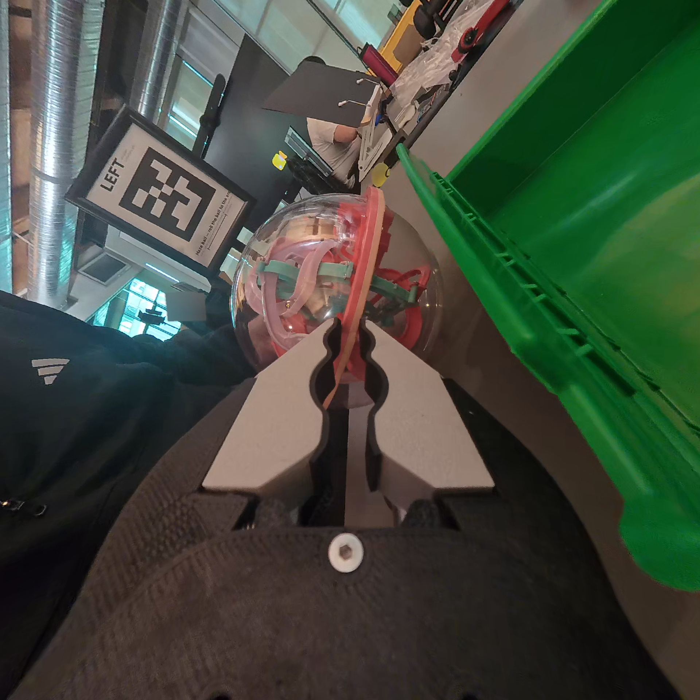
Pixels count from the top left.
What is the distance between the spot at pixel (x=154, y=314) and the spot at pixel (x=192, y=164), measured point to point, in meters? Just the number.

4.819

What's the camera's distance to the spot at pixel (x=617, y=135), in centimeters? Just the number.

19.0

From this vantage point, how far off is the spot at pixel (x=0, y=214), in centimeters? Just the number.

264.4

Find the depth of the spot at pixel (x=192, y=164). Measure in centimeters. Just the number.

69.6

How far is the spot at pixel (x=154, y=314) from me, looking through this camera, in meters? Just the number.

4.666

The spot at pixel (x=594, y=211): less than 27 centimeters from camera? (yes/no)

yes

